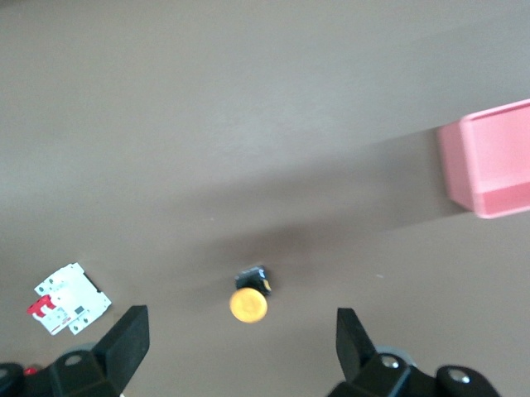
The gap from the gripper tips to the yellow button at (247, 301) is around 19.0 centimeters.
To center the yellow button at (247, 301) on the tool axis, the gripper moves 0.9 centimeters left and 7.1 centimeters down.
